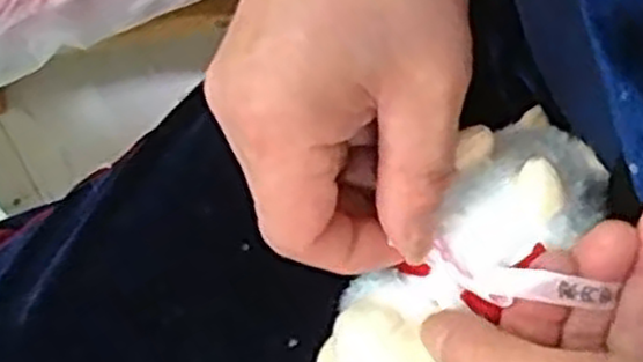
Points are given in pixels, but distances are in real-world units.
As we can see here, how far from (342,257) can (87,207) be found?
0.099 meters

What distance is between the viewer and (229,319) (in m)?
0.302

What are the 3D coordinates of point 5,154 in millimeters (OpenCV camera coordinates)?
(-279, -23, 781)

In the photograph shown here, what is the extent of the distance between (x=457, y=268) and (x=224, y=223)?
0.080 metres

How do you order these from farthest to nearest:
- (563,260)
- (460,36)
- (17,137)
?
(17,137) → (563,260) → (460,36)

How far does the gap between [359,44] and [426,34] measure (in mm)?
20

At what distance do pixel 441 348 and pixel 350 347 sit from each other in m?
0.037

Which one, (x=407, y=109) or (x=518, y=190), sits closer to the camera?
(x=407, y=109)

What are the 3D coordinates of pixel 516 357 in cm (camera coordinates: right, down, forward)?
(5.5, 5.0, 25.5)

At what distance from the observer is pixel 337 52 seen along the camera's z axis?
24.1 cm

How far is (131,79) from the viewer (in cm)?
84.1

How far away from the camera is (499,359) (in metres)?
0.258

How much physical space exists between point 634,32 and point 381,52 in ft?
0.307

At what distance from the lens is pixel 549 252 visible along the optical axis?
287 mm

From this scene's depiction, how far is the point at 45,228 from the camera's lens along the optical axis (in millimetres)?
315

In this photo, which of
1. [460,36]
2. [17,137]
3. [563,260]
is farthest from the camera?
[17,137]

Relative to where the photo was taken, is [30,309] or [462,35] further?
[30,309]

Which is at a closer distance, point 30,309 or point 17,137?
point 30,309

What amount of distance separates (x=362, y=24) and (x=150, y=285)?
11.5 centimetres

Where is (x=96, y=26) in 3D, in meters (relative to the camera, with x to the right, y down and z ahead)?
(-0.136, -0.094, 0.535)

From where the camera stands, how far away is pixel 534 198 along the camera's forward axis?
0.291 m

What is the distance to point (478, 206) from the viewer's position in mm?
294

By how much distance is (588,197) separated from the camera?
301mm
